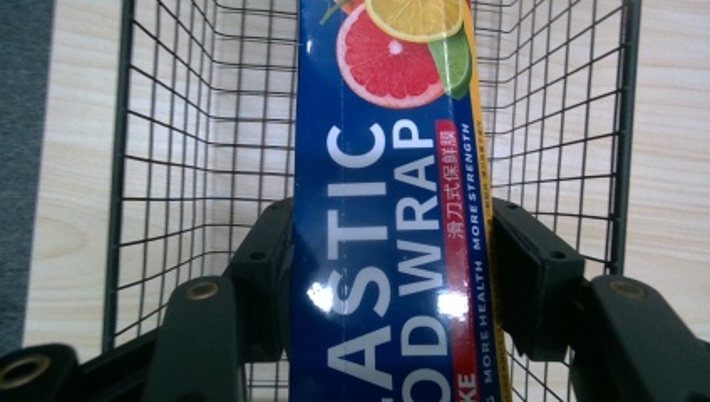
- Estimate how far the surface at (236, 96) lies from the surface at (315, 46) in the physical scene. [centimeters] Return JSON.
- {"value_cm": 10.5}
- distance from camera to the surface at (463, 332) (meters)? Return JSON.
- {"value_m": 0.066}
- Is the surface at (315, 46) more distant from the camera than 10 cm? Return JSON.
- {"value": false}
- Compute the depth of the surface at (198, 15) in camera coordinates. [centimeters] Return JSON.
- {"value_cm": 17.1}
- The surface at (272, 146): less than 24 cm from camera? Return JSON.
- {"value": true}
